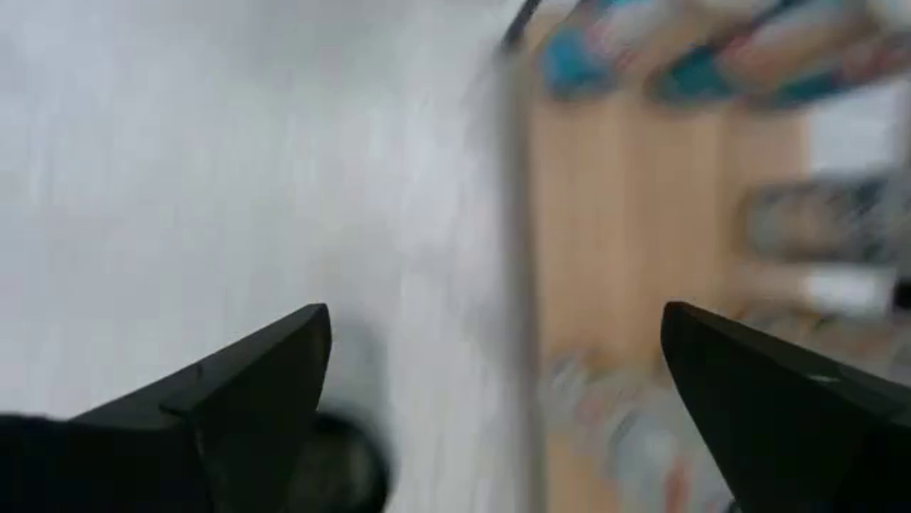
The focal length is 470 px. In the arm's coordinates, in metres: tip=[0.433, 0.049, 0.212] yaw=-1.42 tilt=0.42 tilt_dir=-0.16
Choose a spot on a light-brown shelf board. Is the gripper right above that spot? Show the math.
Light-brown shelf board: pixel (646, 170)
Going straight down, the gripper lands at: (425, 293)
Gap right in the picture ≈ 0.137 m
Gap up in the picture ≈ 0.080 m
Picture right, in the arm's axes = (cos(yaw), sin(yaw)) = (cos(-1.42), sin(-1.42)) = (0.150, -0.989)
Picture up, in the arm's axes = (-sin(yaw), cos(yaw)) = (0.989, 0.150)
Move = gap right × picture right + gap up × picture up = 0.137 × (0.150, -0.989) + 0.080 × (0.989, 0.150) = (0.100, -0.123) m
New position = tip + move = (0.433, 0.049) + (0.100, -0.123) = (0.533, -0.074) m
Length of the move = √(0.100² + (-0.123)²) = 0.159 m
Lined up (within 0.02 m)? 0.159 ≥ 0.02, so no
